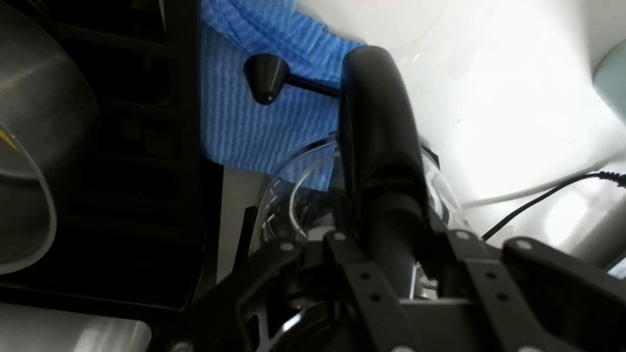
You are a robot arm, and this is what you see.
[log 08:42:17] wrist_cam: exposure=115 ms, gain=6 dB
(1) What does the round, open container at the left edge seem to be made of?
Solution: Shiny metal, probably steel
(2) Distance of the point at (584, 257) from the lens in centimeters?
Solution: 42.4 cm.
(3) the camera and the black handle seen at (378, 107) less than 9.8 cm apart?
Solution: Nope.
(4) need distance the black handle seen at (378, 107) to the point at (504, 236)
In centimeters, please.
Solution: 32.3 cm.
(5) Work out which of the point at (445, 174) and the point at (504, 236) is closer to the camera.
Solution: The point at (445, 174).
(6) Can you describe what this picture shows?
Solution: A black gripper reaches over a clear container with a black handle, beside a blue striped cloth on a white surface, with a metal container on a dark rack-like surface at the left.
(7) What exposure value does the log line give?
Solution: 115 ms
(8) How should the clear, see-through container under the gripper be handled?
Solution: Gently, as it may be breakable glass
